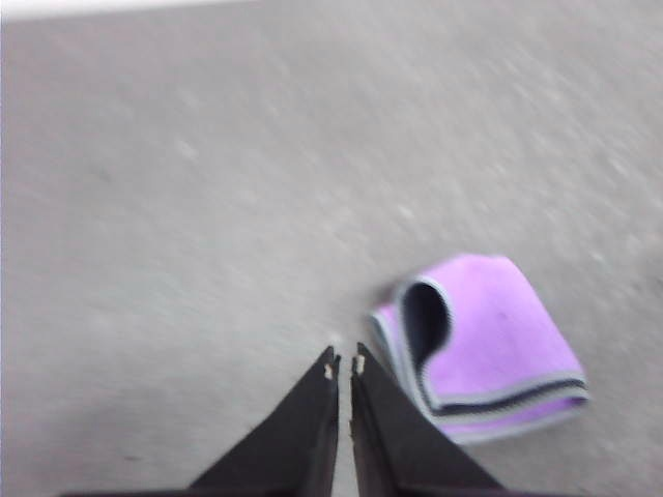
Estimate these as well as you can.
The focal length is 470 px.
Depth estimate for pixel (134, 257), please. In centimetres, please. 37.9 cm from the camera.
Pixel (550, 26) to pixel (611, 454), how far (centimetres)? I'd say 58.9 cm.
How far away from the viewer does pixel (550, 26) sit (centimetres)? That's 67.7 cm.
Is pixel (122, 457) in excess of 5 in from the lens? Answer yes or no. Yes.
